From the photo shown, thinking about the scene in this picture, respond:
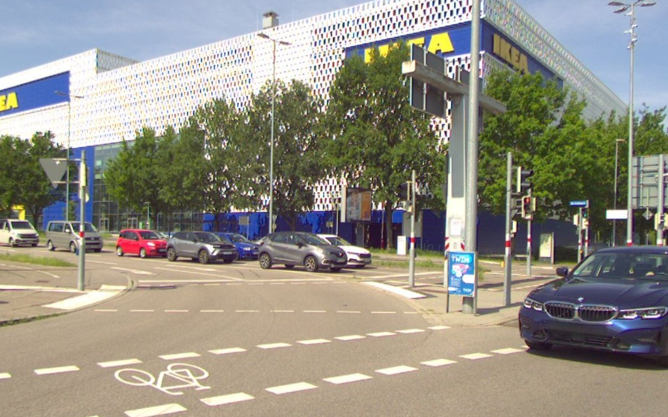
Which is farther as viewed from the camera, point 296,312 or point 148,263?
point 148,263

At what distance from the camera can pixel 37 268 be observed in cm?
2068

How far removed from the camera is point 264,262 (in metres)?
26.5

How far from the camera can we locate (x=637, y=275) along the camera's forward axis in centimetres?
858

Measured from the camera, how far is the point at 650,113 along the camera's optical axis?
5624 cm

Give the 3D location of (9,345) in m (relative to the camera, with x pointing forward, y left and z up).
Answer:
(7.79, 4.30, -1.74)

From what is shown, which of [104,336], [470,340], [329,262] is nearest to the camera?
[104,336]

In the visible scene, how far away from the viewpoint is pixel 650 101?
184ft

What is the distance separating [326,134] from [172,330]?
5687 cm

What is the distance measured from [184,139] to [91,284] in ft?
173

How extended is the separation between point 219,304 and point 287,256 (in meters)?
12.3

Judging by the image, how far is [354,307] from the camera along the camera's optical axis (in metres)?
13.3

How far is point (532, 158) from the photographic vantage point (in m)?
50.8

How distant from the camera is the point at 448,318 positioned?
12.0 m

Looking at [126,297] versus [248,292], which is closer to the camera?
[126,297]

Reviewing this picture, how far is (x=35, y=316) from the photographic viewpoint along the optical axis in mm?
10433

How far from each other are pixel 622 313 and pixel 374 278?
44.9 ft

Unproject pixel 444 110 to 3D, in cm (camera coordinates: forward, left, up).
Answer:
(1935, -328, 283)

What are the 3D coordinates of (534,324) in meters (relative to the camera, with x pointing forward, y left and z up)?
(8.56, -2.64, -1.49)

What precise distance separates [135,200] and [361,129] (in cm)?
3379

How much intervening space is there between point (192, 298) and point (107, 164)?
225 feet

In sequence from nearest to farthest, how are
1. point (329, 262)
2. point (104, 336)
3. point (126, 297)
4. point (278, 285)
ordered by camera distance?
point (104, 336)
point (126, 297)
point (278, 285)
point (329, 262)

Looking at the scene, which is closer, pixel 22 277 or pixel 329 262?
pixel 22 277
